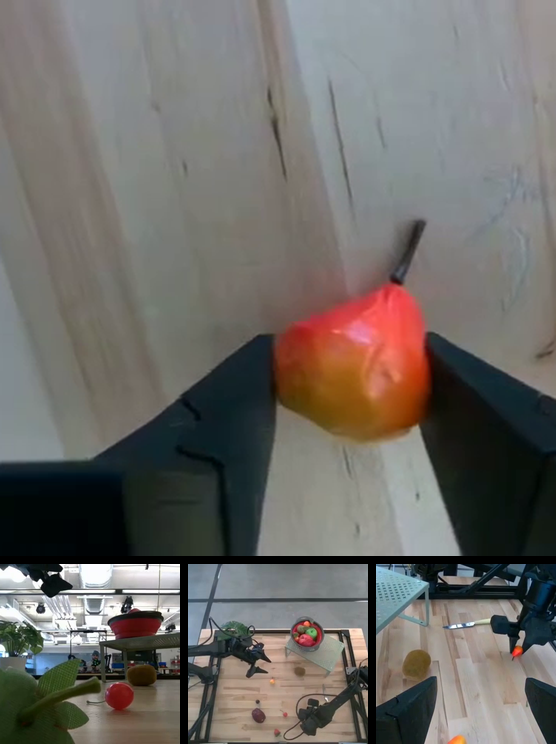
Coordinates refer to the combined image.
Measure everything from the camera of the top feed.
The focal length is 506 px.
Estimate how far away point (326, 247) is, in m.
0.103
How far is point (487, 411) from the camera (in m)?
0.072
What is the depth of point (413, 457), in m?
0.110
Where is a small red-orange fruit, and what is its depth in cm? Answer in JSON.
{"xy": [354, 366], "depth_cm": 8.7}
